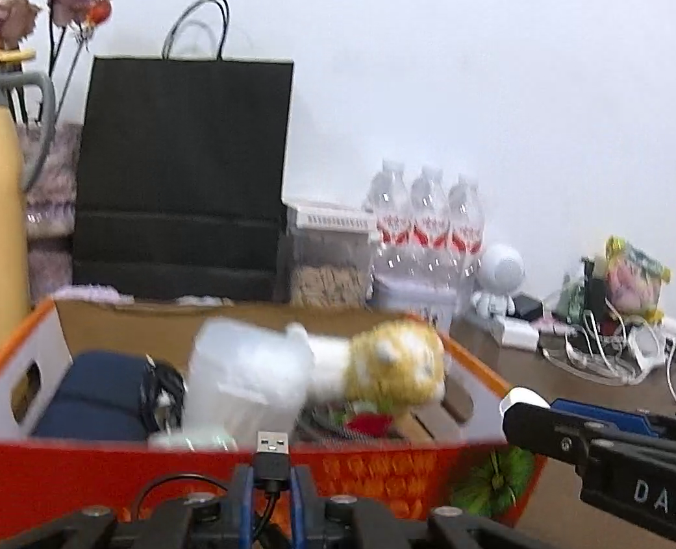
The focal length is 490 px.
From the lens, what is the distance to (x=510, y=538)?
0.261 ft

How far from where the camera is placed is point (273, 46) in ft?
2.075

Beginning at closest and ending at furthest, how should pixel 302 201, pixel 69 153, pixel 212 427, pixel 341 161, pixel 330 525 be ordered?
pixel 330 525, pixel 212 427, pixel 69 153, pixel 302 201, pixel 341 161

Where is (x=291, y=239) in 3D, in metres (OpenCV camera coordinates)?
(-0.056, -0.043, 0.586)

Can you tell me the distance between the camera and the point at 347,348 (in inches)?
13.10

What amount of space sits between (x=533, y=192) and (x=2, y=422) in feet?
2.613

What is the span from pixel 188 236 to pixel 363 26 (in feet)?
1.333

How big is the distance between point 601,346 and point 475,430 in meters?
0.423

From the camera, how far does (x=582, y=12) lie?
28.44 inches

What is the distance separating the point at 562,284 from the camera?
825mm

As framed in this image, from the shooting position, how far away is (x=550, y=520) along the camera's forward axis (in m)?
0.273

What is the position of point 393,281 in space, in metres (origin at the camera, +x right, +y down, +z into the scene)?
(0.075, 0.008, 0.645)

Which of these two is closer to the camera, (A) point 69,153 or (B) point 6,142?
(B) point 6,142

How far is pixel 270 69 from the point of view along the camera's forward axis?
0.530m

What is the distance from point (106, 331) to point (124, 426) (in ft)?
0.484

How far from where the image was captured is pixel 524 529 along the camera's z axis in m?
0.261

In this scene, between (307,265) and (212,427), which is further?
(307,265)

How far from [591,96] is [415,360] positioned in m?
0.750

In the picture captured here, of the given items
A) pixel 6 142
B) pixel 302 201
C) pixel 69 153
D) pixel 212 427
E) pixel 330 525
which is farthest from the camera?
pixel 302 201

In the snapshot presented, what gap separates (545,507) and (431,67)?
0.623m

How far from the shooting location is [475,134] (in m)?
0.727

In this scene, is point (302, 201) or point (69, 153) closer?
point (69, 153)

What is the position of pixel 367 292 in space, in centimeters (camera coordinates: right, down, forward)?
(3.9, 2.5, 65.3)
